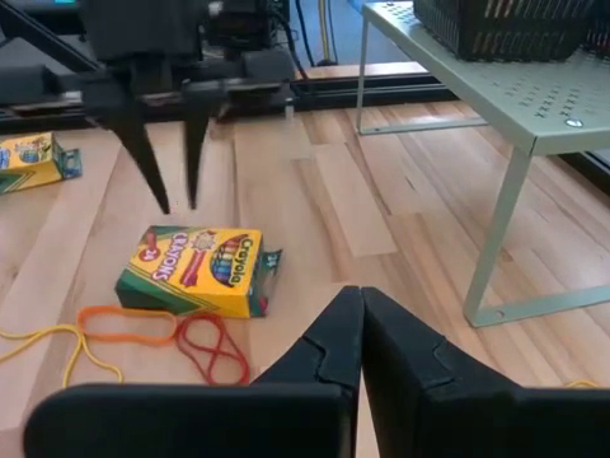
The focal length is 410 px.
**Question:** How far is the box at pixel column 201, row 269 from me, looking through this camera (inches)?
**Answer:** 12.1 in.

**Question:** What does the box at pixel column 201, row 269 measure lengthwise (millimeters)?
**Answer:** 111 mm.

